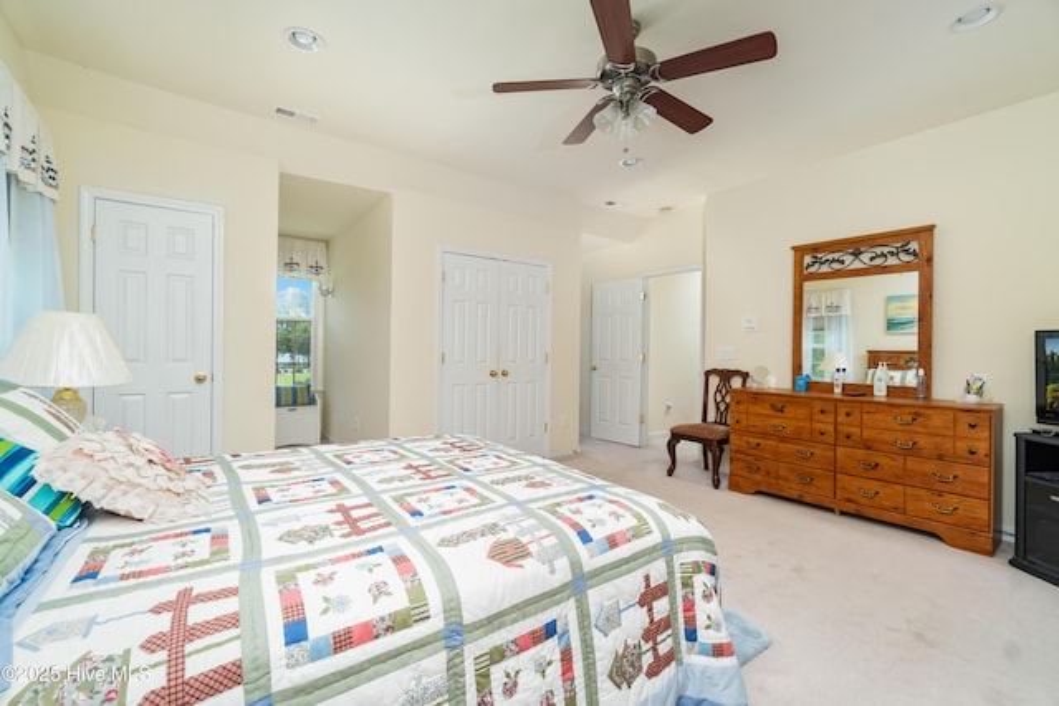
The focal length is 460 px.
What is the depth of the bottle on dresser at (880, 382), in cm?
334.2
